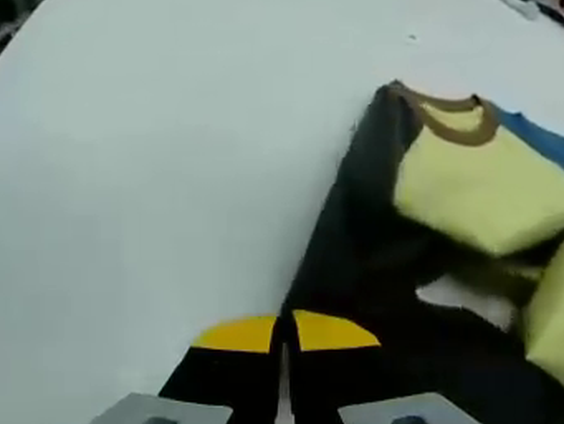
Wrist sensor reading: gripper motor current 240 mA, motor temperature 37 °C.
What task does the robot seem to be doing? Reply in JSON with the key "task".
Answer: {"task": "handling a piece of clothing on a table, possibly to fold or straighten it"}
Depth estimate for the garment at pixel (475, 257), please. A rough figure will do. Don't use digits.
Answer: Twenty centimetres.
Is distance camera to the white table at pixel (128, 125) smaller than 50 centimetres?
Answer: Yes.
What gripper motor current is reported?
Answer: 240 mA
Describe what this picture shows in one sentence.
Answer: A gripper with black and yellow fingers is over a white table, next to a crumpled garment with yellow, black and blue parts and a brown collar.
What's the distance from my viewpoint to the brown collar at pixel (450, 116)? A rough figure will do. Don't use digits.
Answer: Twenty-eight centimetres.
